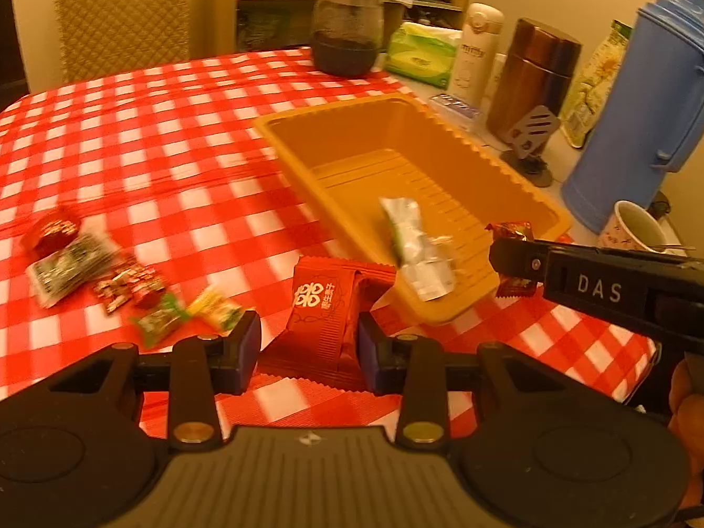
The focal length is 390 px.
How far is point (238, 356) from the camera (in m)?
0.101
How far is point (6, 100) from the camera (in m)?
2.065
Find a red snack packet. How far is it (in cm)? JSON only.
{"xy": [317, 344], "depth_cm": 13.8}
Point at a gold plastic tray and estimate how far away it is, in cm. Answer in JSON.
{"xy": [346, 154], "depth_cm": 45.6}
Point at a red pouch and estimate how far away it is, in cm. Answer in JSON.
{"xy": [55, 230], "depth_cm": 30.0}
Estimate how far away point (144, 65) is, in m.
1.100
